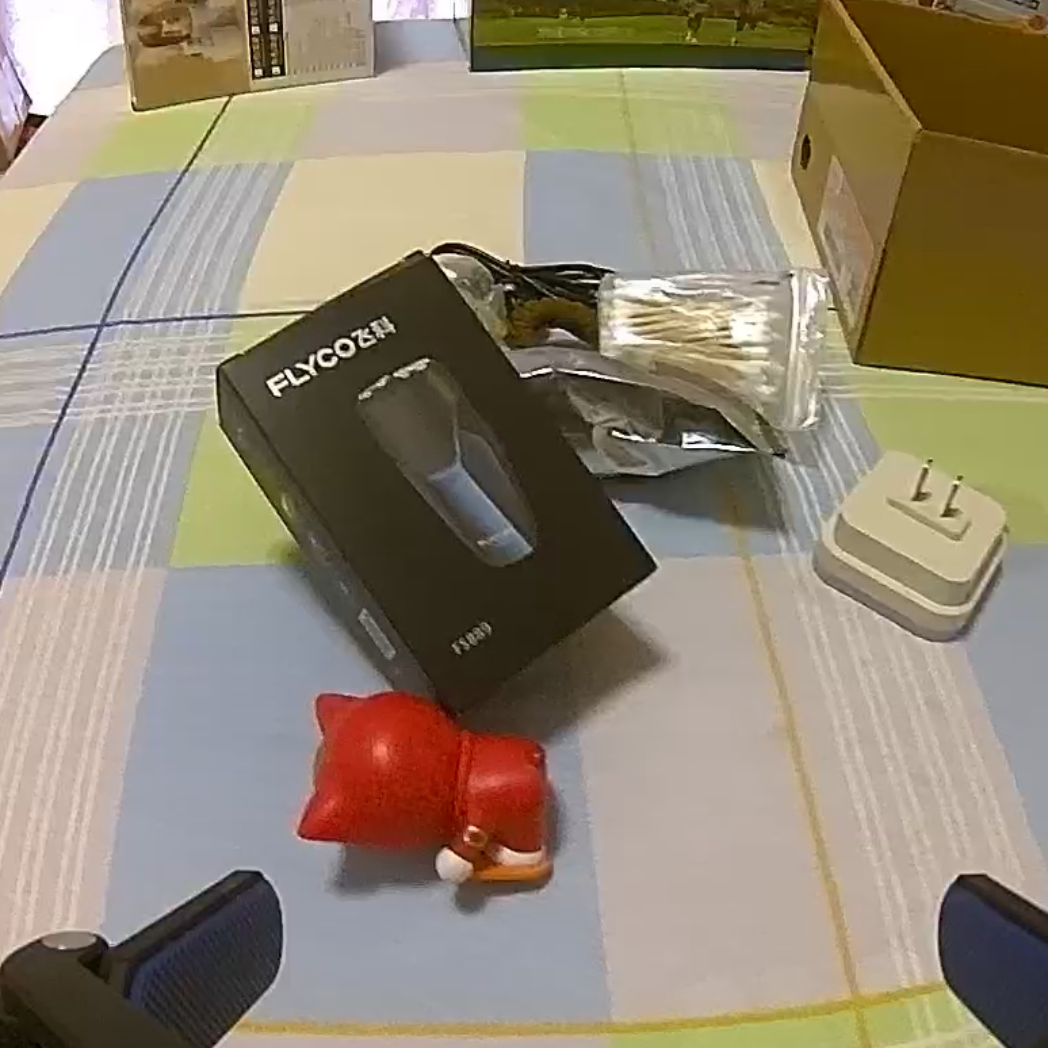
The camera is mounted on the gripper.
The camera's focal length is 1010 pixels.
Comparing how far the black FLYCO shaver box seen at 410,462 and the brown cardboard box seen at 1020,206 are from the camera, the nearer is the black FLYCO shaver box.
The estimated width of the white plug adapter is 6.2cm.
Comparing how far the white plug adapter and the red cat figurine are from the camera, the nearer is the red cat figurine.
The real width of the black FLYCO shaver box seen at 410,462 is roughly 8.5cm.
